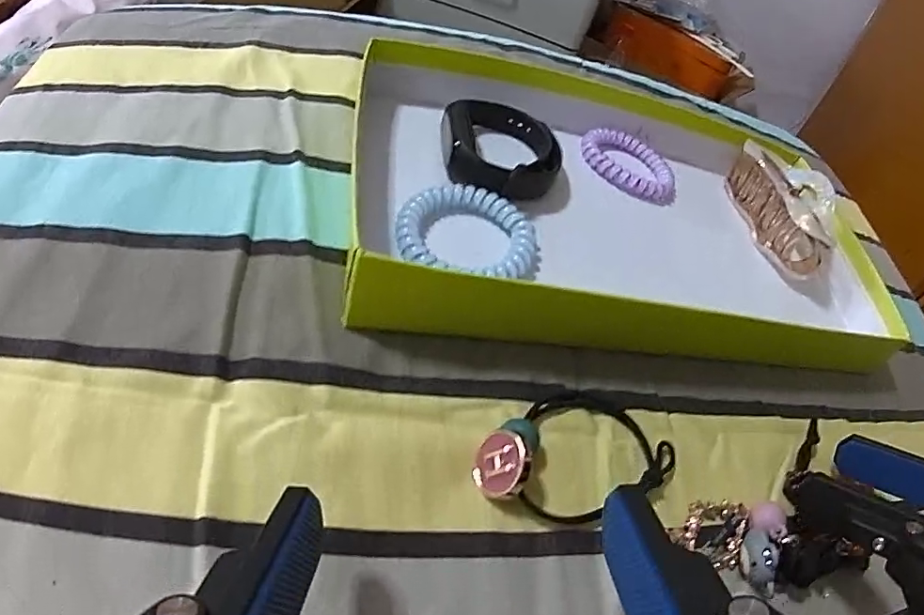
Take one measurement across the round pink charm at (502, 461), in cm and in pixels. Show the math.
Real size ≈ 1.9 cm
Endpoints: (485, 495), (516, 434)
Size in pixels = √((516 - 485)² + (495 - 434)²) = 68 px
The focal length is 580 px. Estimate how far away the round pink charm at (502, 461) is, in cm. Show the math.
Depth = focal length · real size / size in pixels = 580 · 1.9 / 68 = 16.2 cm
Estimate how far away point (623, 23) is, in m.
1.030
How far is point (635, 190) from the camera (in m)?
0.269
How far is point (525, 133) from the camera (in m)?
0.267
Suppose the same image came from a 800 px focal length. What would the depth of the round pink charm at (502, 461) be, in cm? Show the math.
Depth = focal length · real size / size in pixels = 800 · 1.9 / 68 = 22.4 cm
